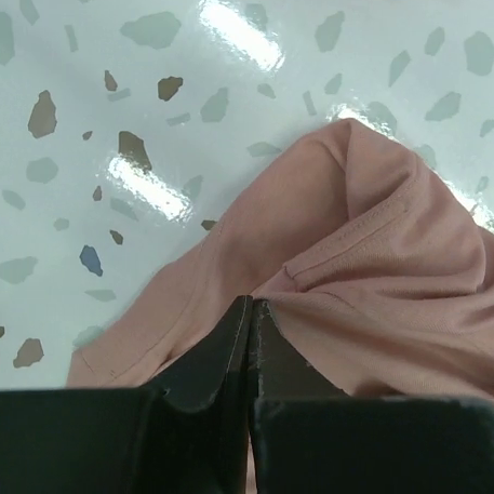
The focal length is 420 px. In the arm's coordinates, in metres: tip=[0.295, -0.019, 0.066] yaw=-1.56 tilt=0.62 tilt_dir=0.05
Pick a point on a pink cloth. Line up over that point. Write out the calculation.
Pink cloth: pixel (397, 296)
Going straight down, the gripper lands at: (259, 269)
Offset right in the image: about 0.059 m
Offset up in the image: about -0.007 m
Image right, in the arm's axes = (cos(yaw), sin(yaw)) = (cos(-1.56), sin(-1.56)) = (0.011, -1.000)
Image up, in the arm's axes = (-sin(yaw), cos(yaw)) = (1.000, 0.011)
Move = offset right * image right + offset up * image up = 0.059 * (0.011, -1.000) + (-0.007) * (1.000, 0.011) = (-0.006, -0.059) m
Target = tip + move = (0.295, -0.019) + (-0.006, -0.059) = (0.289, -0.078) m
Length of the move = sqrt((-0.006)^2 + (-0.059)^2) = 0.059 m
Lined up before moving (within 0.02 m)? 0.059 >= 0.02, so no
